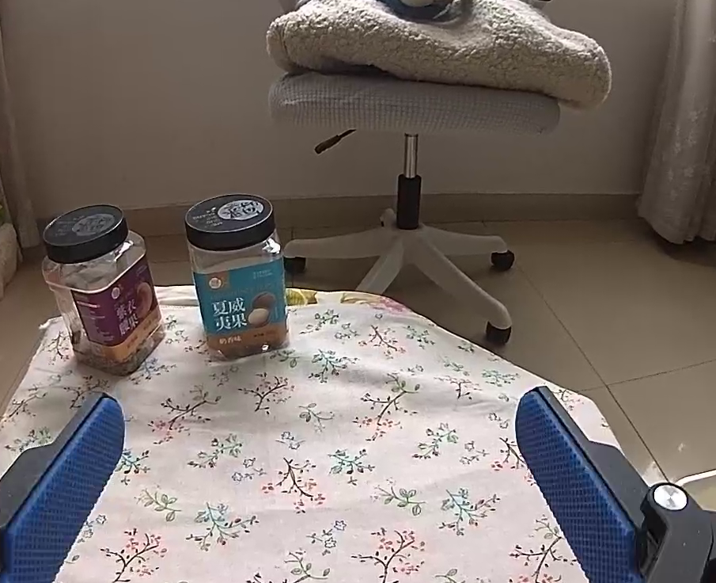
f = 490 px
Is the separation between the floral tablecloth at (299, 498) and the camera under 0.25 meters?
No

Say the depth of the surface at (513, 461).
41.0 centimeters

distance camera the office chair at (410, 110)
68.1 centimeters

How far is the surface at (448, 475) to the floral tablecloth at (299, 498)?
12.9 centimeters

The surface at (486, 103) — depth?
67.6 centimeters

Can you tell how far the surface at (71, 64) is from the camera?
106.5 centimeters

